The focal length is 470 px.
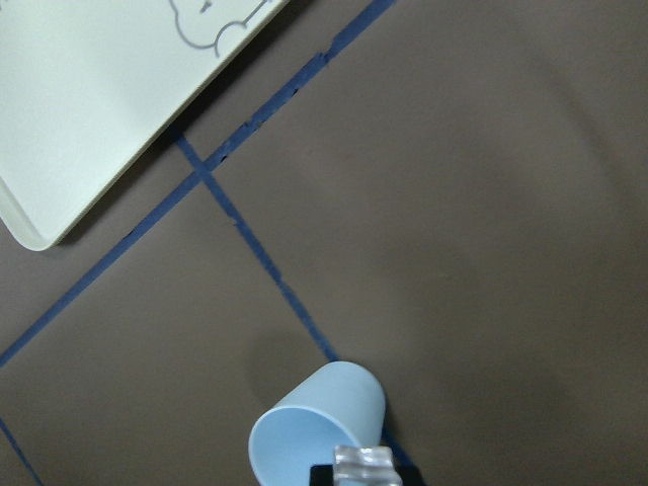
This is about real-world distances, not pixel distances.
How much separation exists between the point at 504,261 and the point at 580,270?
0.042 m

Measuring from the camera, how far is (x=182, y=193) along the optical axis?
362mm

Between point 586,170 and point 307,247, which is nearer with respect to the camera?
point 586,170

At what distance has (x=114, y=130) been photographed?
0.368 m

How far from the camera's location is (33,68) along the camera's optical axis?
386 millimetres

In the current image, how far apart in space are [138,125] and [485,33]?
25.4 cm

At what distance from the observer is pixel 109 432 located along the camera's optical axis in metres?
0.446

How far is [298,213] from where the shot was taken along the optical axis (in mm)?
331

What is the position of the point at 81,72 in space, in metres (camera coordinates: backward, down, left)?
(-0.370, -0.134, 0.193)

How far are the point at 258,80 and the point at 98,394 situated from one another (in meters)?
0.327

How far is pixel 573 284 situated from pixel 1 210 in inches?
18.28

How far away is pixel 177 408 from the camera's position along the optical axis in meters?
0.409

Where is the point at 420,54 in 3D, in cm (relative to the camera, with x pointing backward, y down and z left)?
(-28.2, -11.3, -5.8)

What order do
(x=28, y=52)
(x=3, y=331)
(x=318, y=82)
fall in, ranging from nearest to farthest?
1. (x=318, y=82)
2. (x=28, y=52)
3. (x=3, y=331)

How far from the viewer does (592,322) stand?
279mm

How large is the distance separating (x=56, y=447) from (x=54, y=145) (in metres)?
0.307

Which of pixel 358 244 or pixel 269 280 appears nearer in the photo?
pixel 358 244

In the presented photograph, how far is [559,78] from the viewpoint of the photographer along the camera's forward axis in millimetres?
260

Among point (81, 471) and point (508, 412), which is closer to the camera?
point (508, 412)

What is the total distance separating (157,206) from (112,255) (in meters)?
0.068

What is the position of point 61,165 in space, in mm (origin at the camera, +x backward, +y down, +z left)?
(-395, -64, 223)

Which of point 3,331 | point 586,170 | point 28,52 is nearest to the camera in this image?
point 586,170

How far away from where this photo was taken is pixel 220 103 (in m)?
0.335
